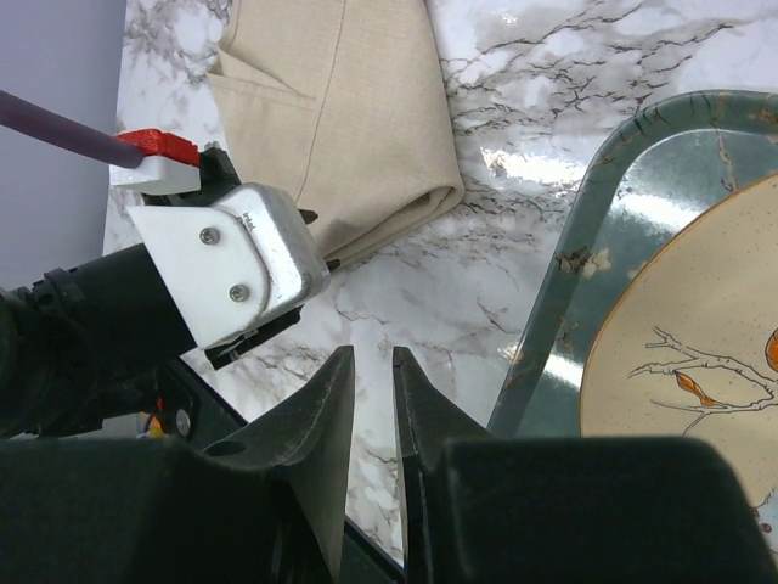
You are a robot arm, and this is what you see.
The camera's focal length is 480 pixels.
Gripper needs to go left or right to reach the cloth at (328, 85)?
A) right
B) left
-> B
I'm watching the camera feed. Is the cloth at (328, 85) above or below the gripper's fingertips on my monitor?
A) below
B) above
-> B
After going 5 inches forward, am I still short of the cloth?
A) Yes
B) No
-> A
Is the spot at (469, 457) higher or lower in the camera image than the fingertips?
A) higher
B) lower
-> B
